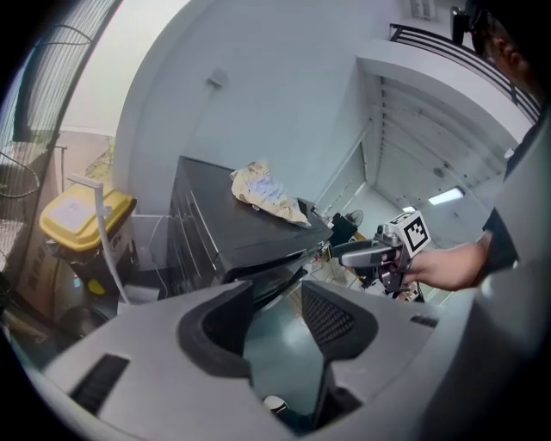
> dist pixel (x=274, y=214) to the machine at (x=232, y=228)? Reply in plain English.
approx 15.6 cm
> Of pixel (x=344, y=228) and the machine at (x=232, y=228), which lies nearer to the camera? Reply in plain English.
The machine at (x=232, y=228) is closer to the camera.
> How far from the camera would you say pixel (x=326, y=135) is? Reply in plain English.
Around 123.0 cm.
> what is distance of pixel (x=331, y=117) to the camera
Reply in plain English.
I'd say 106.8 cm.
> Along the viewing direction, how far away is pixel (x=274, y=214)? Reply in plain English.
It's 37.6 cm away.
> Is the distance from the camera to pixel (x=322, y=183) smaller than the distance from the camera to pixel (x=286, y=199)?
nope
